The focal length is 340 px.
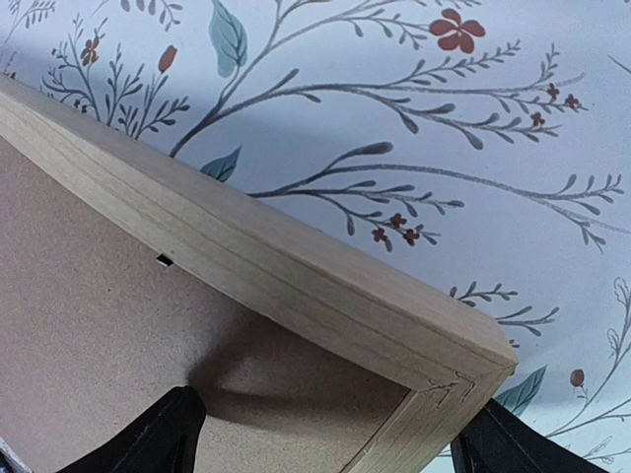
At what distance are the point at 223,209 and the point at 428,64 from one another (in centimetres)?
6.6

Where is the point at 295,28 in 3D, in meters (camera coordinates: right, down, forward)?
(-0.006, -0.060, 0.086)

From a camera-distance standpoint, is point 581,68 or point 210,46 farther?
point 210,46

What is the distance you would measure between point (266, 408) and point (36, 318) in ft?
0.40

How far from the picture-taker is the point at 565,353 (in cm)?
8.4

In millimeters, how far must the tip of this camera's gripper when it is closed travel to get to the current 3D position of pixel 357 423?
13

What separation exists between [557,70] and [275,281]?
0.10 m

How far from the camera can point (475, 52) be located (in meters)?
0.07

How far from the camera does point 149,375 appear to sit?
4.15 inches

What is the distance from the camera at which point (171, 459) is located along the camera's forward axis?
0.08m

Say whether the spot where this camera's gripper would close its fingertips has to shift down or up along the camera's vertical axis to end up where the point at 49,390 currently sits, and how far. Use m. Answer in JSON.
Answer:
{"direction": "down", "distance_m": 0.032}

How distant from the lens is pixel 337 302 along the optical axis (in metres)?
0.07

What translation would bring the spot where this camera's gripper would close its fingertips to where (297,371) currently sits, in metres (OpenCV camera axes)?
(-0.007, -0.012, 0.001)

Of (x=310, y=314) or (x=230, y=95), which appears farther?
(x=230, y=95)

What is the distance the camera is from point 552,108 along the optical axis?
7.3 centimetres

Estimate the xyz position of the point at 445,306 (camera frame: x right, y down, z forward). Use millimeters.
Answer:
(33, 18, 81)

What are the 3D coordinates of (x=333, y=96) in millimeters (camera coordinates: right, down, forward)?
(4, -38, 87)

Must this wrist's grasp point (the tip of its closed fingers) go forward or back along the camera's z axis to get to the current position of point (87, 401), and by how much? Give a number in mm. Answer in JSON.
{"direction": "forward", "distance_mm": 25}

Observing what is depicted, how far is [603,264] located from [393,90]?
8.2cm

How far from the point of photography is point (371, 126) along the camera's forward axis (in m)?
0.09

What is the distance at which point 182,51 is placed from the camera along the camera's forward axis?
95 millimetres

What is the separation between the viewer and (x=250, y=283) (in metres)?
0.07

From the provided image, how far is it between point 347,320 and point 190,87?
85 mm

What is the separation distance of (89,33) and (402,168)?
14.0 centimetres
